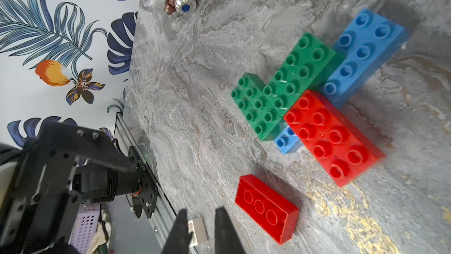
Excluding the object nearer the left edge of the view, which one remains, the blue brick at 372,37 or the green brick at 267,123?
the blue brick
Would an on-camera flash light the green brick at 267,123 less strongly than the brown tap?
no
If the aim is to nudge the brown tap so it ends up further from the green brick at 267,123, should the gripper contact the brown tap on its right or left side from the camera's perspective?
right
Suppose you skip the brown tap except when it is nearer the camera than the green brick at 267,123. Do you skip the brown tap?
yes
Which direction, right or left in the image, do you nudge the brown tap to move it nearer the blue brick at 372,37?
right
